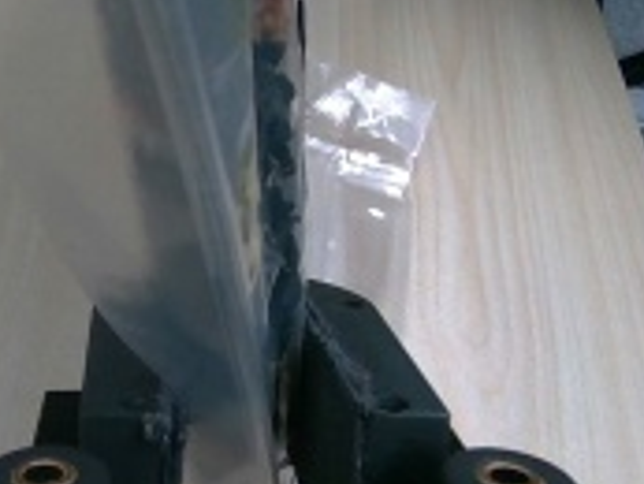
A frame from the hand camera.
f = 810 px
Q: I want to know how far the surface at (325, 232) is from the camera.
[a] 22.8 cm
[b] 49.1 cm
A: [a] 22.8 cm
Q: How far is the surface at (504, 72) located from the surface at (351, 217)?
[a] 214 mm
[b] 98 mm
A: [b] 98 mm
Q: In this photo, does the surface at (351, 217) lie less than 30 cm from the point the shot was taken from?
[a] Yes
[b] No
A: [a] Yes
